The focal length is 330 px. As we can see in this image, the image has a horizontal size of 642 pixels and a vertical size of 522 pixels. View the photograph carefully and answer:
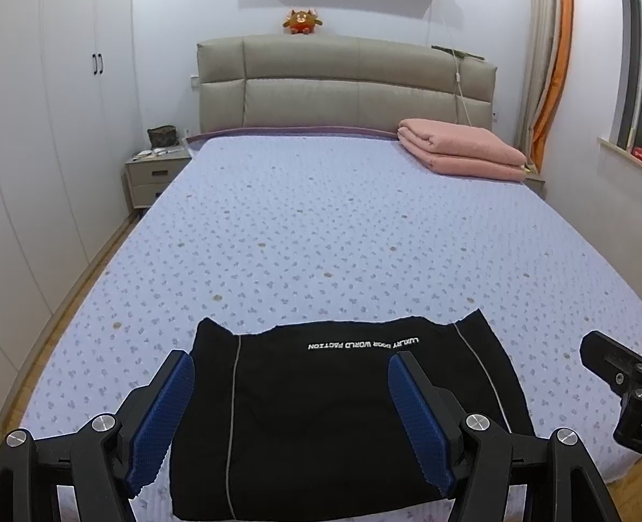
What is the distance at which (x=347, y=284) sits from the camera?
0.758m

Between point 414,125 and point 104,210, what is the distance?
1826 mm

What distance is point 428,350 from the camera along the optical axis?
488 millimetres

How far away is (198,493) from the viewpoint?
11.76 inches

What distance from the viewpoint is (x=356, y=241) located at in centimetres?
91.3

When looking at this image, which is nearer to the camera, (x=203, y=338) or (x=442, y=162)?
(x=203, y=338)

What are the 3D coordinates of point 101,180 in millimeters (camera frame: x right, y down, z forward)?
(-1243, -471, 1550)

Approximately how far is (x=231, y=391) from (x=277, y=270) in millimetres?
397

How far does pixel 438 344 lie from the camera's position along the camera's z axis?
0.502 metres

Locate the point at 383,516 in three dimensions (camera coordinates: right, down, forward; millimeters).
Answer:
(92, 340, 341)

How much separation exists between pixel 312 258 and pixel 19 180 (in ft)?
4.031

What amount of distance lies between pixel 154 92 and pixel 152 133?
30.0 cm

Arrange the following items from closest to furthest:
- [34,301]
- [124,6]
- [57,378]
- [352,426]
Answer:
[352,426]
[57,378]
[34,301]
[124,6]

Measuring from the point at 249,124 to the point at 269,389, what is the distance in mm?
1721

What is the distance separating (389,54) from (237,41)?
89.9 cm

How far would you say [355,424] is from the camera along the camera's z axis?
14.95 inches

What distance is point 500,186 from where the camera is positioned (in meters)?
1.437

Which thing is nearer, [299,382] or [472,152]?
[299,382]

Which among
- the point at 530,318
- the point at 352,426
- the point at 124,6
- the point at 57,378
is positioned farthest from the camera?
the point at 124,6

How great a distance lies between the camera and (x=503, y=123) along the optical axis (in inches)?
81.95

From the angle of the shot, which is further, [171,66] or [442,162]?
[171,66]

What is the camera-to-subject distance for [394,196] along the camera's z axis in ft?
3.948

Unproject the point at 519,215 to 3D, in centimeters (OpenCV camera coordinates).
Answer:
(81.4, -18.5, 117.2)
